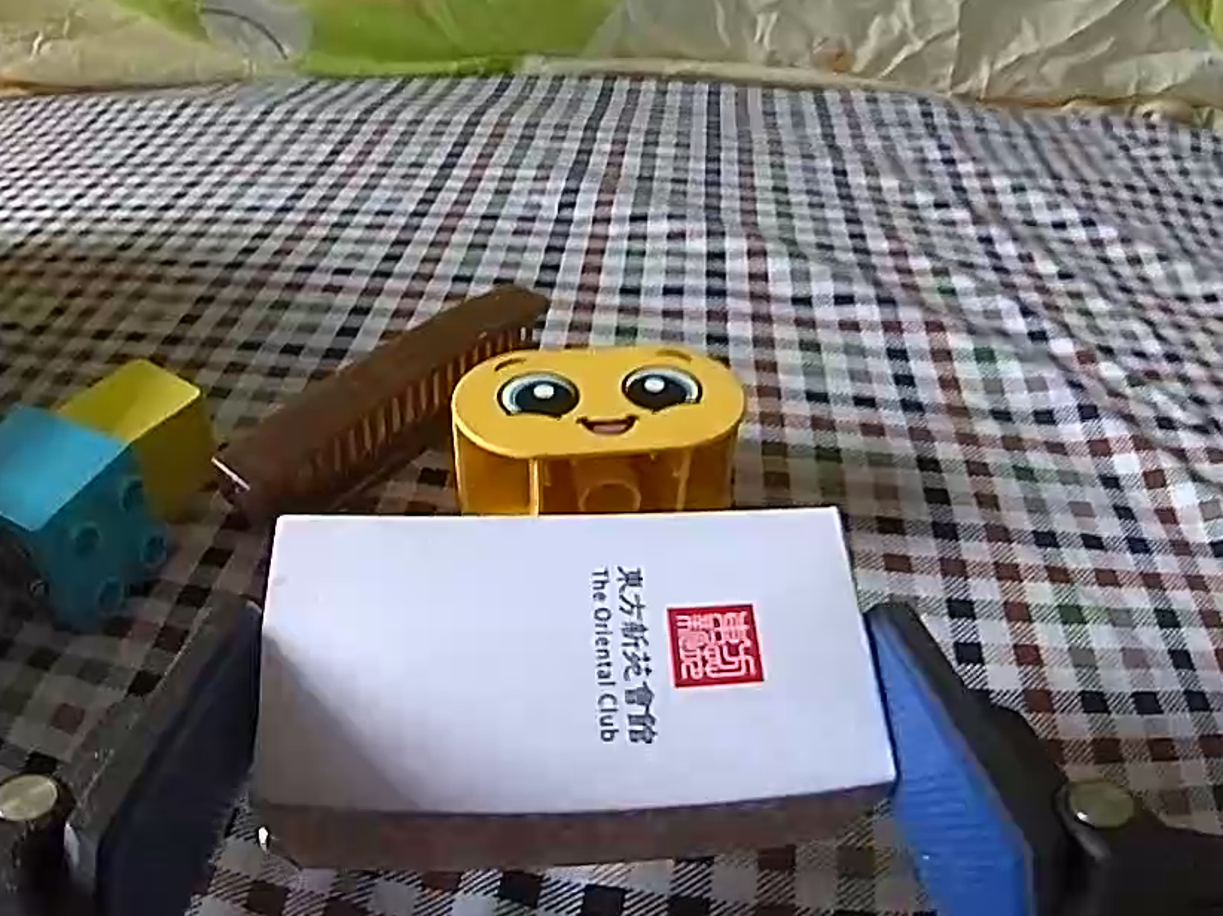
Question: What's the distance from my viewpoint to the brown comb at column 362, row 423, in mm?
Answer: 201 millimetres

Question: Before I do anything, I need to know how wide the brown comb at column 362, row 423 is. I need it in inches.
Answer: 1.1 inches

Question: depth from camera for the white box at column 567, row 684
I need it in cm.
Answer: 10.1 centimetres

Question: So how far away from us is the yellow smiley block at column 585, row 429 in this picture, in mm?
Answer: 183 millimetres

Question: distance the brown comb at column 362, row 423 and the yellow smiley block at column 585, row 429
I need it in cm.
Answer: 5.2 centimetres

